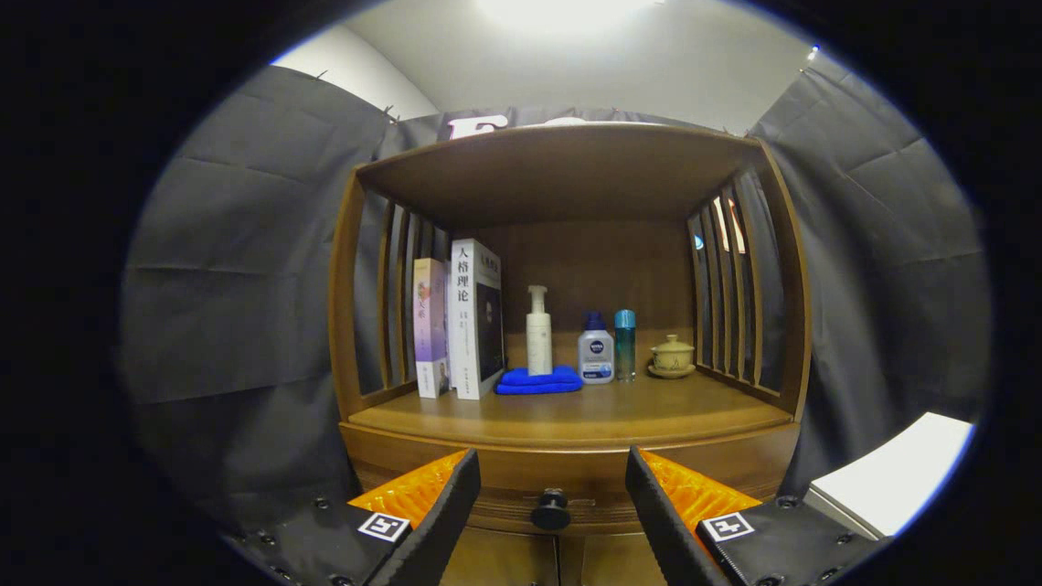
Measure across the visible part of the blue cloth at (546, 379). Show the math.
Real size ≈ 12.8 cm
Opposite edges: (498, 382), (580, 378)
Apparent size = √((580 − 498)² + (382 − 378)²) = 82 px
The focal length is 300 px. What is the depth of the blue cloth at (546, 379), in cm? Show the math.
Distance = focal length × real size / apparent size = 300 × 12.8 / 82 = 46.8 cm
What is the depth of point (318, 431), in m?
0.615
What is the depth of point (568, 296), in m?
0.614
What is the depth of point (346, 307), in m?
0.306
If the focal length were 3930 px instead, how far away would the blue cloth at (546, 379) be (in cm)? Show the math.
Distance = focal length × real size / apparent size = 3930 × 12.8 / 82 = 613.5 cm
